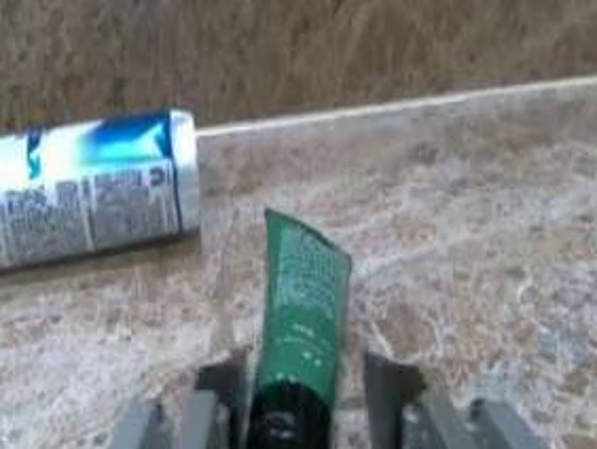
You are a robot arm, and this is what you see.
estimated 3D distance, pixel <515, 318> to pixel <507, 164> - 8.8 centimetres
pixel <183, 212> distance from pixel <458, 443> - 14.9 centimetres
deeper of pixel <34, 369> and pixel <458, 443> - pixel <34, 369>
